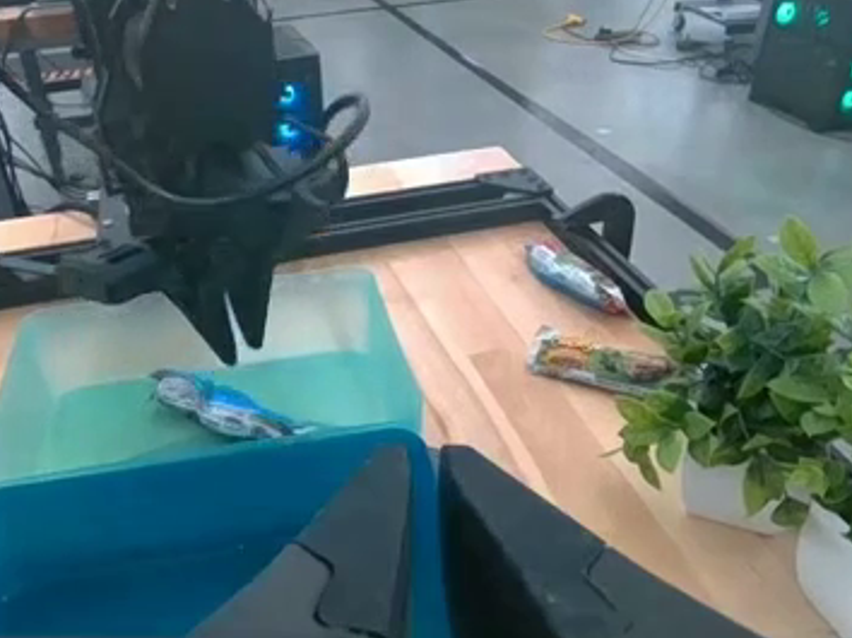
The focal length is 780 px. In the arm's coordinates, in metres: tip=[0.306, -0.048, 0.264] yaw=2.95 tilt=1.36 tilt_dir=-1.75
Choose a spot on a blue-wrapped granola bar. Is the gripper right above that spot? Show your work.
Blue-wrapped granola bar: pixel (222, 410)
Where the gripper would land: below the picture
Offset right in the picture ≈ -0.109 m
Offset up in the picture ≈ 0.332 m
Picture right, in the arm's axes = (cos(yaw), sin(yaw)) = (cos(2.95), sin(2.95)) = (-0.982, 0.190)
Picture up, in the arm's axes = (-sin(yaw), cos(yaw)) = (-0.190, -0.982)
Move = offset right × picture right + offset up × picture up = -0.109 × (-0.982, 0.190) + 0.332 × (-0.190, -0.982) = (0.044, -0.347) m
New position = tip + move = (0.306, -0.048) + (0.044, -0.347) = (0.350, -0.395) m
Length of the move = √(0.044² + (-0.347)²) = 0.350 m
Lined up (within 0.02 m)? 0.350 ≥ 0.02, so no
